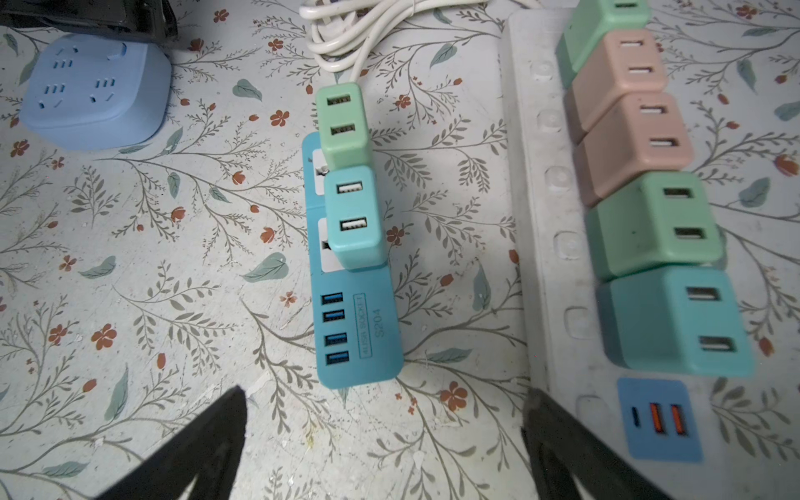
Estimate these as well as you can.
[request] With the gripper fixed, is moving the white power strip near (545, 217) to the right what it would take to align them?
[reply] nope
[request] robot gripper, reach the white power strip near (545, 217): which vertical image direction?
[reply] up
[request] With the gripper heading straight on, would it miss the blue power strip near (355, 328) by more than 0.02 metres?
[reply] yep
